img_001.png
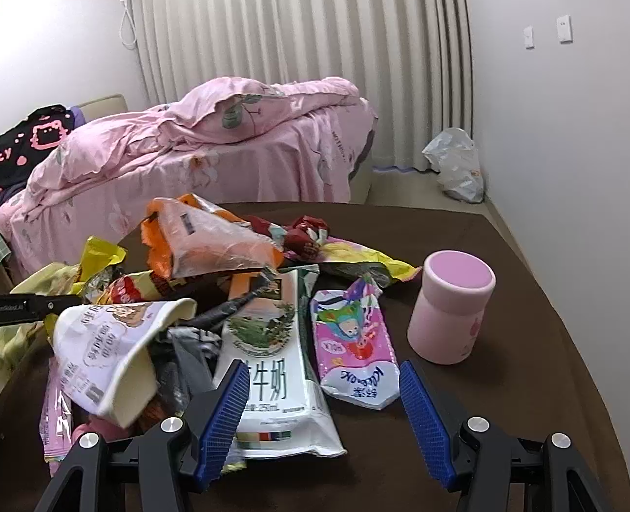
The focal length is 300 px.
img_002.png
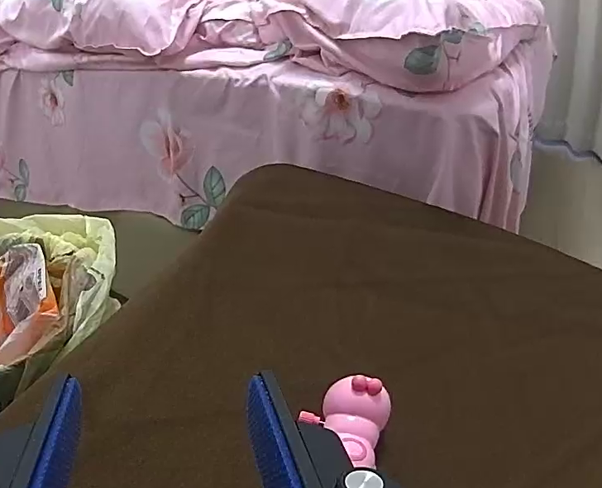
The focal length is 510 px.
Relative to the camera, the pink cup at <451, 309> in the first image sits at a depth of 7 inches.
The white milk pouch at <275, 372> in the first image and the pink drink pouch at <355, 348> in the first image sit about 3 inches from each other.
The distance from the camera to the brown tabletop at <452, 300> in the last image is 15 inches.
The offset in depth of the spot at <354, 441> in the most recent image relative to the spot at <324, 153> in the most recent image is -15 inches.
